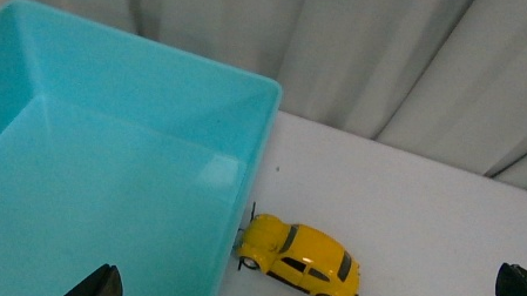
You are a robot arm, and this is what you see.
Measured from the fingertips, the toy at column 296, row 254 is 11.0 inches away.
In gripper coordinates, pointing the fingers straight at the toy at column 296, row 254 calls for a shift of 0.8 inches to the right and 7.0 inches down.
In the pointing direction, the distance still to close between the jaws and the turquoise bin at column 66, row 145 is 12.4 inches.
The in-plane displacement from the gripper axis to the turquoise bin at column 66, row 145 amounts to 7.5 inches to the left and 5.1 inches down.
